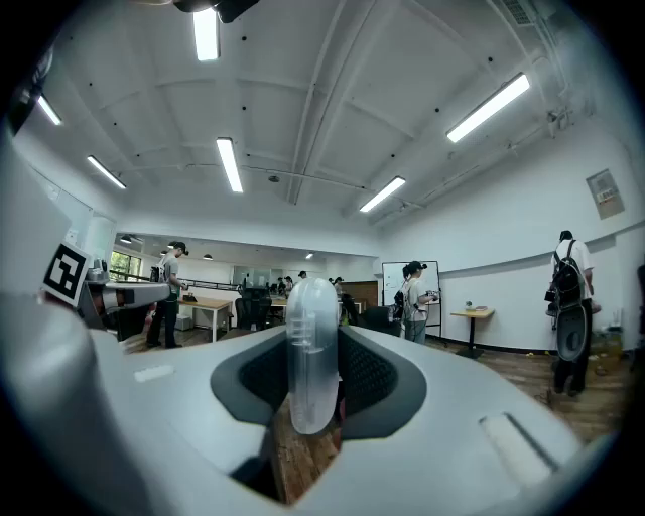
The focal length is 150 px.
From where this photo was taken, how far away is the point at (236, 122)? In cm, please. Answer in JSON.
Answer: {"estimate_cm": 173.8}
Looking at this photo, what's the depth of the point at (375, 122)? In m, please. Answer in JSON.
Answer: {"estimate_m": 1.723}
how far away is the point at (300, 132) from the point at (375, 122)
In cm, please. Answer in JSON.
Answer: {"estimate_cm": 110.9}
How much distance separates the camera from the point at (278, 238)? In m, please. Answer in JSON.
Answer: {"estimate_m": 3.648}
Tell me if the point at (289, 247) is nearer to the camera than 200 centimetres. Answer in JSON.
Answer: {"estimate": false}
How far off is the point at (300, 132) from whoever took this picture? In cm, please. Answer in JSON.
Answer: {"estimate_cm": 191.9}
